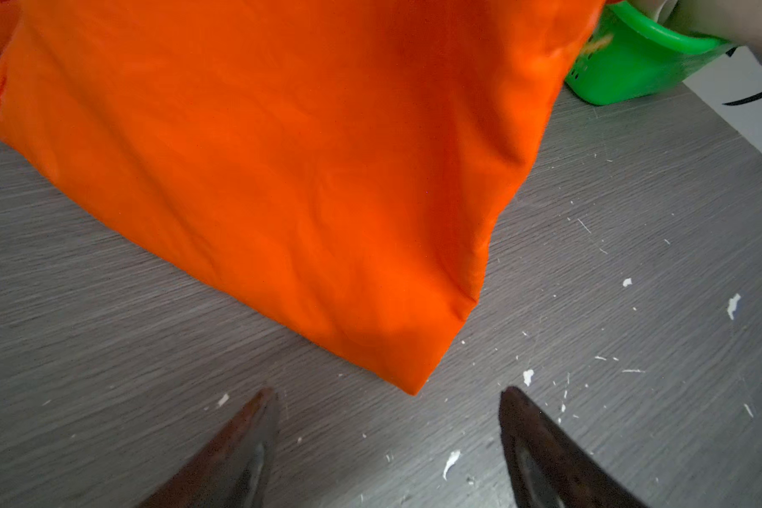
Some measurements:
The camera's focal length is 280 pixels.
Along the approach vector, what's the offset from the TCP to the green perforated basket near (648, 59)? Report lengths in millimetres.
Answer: 278 millimetres
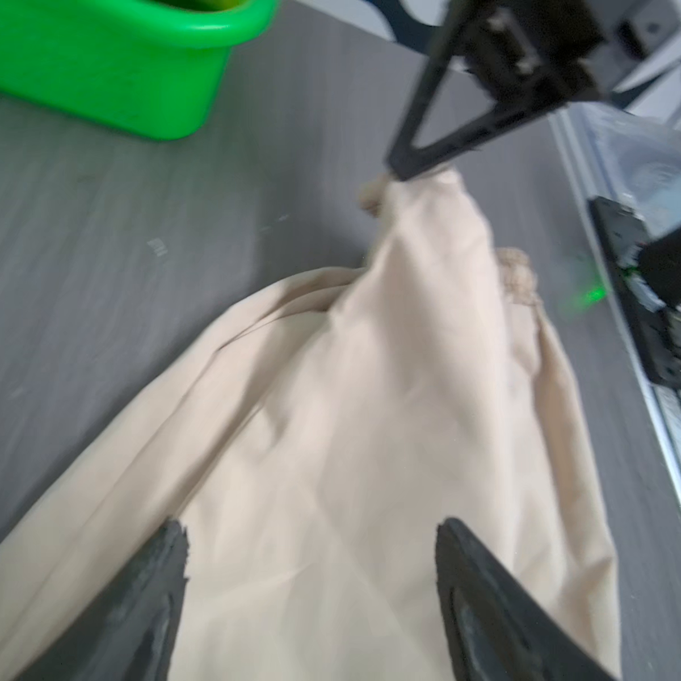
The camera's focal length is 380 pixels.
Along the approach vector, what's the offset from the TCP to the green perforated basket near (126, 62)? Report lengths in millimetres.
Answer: 185 millimetres
